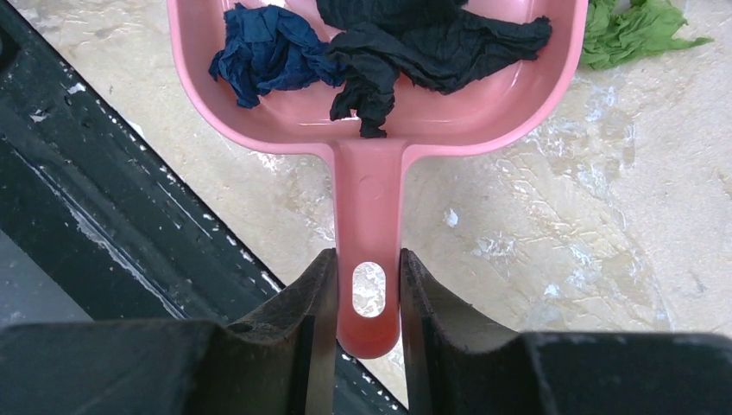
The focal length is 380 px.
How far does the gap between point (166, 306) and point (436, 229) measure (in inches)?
7.07

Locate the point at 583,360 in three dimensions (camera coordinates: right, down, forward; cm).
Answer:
(1.8, 1.3, 3.2)

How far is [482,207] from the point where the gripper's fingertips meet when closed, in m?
0.10

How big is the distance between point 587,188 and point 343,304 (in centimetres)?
16.3

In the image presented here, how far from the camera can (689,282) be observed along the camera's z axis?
222 mm

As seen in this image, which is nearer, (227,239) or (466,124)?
(466,124)

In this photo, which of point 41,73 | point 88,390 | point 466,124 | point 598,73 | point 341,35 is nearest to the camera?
point 88,390

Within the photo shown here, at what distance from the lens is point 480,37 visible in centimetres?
13.3

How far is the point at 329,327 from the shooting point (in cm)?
9.9

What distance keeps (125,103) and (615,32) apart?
0.28 meters

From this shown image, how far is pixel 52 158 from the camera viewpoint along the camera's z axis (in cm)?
23.4

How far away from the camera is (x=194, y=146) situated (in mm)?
231

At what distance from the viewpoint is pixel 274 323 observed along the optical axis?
0.08 m

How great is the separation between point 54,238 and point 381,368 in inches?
9.00

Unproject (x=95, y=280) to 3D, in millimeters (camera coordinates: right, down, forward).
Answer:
(-181, 44, 242)

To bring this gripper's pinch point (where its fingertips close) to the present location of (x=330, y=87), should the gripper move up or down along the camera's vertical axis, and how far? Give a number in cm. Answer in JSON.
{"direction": "up", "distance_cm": 7.7}

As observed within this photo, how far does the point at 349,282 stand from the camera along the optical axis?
143 millimetres

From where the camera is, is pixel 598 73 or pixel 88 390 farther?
pixel 598 73

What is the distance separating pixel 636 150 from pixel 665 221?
4.6 cm

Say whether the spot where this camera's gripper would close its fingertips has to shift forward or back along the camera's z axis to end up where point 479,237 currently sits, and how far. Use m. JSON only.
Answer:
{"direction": "forward", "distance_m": 0.079}

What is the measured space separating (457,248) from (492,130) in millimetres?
107

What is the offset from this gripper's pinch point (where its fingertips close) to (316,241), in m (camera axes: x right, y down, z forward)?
(-0.034, -0.008, 0.087)

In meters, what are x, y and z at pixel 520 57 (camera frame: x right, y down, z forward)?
(0.054, -0.057, 0.137)

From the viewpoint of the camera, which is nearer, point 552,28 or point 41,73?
point 552,28

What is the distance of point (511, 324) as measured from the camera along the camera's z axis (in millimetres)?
235

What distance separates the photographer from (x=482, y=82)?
145 mm

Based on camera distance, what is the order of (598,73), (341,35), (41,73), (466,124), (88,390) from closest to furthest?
1. (88,390)
2. (341,35)
3. (466,124)
4. (598,73)
5. (41,73)
